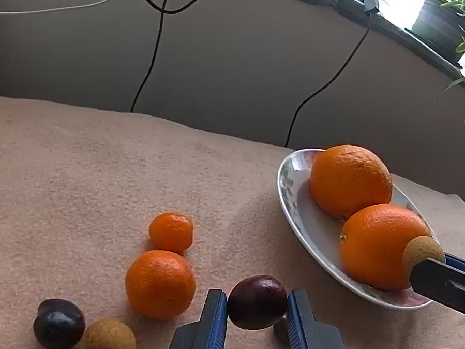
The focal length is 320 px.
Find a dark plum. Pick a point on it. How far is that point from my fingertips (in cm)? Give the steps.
Where the fingertips would meet: at (256, 300), depth ~ 13.1 cm
Dark plum: at (256, 302), depth ~ 11.5 cm
Ahead = object depth - fingertip depth = 11.5 - 13.1 = -1.6 cm
Right of the fingertips ~ 0.0 cm
Down from the fingertips ~ -0.3 cm
Distance = sqrt(ahead**2 + right**2 + down**2) = sqrt((-1.6)**2 + 0.0**2 + (-0.3)**2) = 1.6 cm
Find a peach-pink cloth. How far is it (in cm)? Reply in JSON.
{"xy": [4, 235], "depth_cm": 15.0}
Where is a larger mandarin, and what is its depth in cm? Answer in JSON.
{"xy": [159, 284], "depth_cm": 14.6}
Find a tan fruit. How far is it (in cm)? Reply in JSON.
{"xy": [422, 251], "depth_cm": 14.9}
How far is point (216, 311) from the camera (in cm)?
10.5
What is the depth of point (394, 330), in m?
0.221
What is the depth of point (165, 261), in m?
0.151
